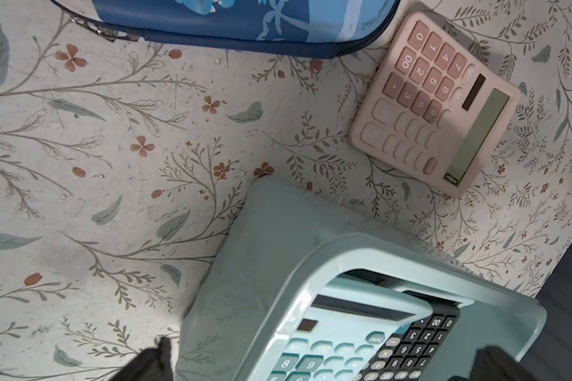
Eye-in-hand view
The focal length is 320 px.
> Is the pink calculator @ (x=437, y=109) most distant from the right or left edge of the photo?
Left
> Sweeping sideways from the photo's centre, which direction gets you to the edge without ever passing the pink calculator, left or right?
Left
